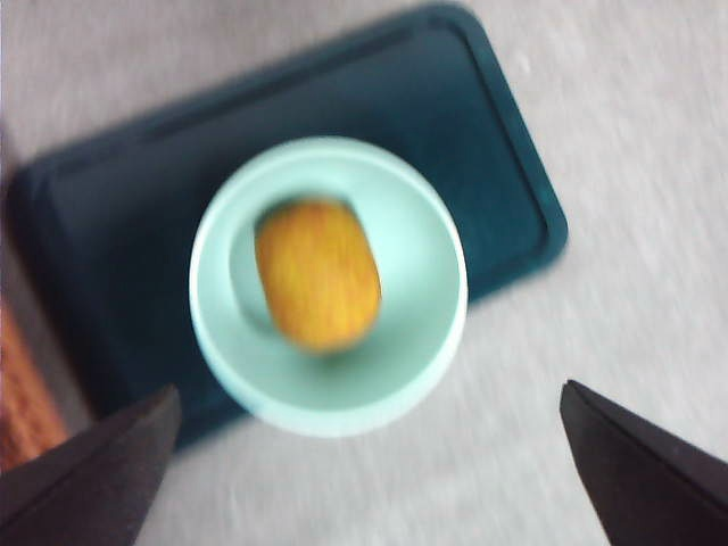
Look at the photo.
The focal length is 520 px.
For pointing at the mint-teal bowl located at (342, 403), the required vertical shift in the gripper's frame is down.
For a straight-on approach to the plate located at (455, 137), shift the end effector 4.7 cm to the right and 4.0 cm up.
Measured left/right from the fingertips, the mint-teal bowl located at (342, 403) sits 1.5 cm to the left.
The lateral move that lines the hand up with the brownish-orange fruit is 2.7 cm to the left.
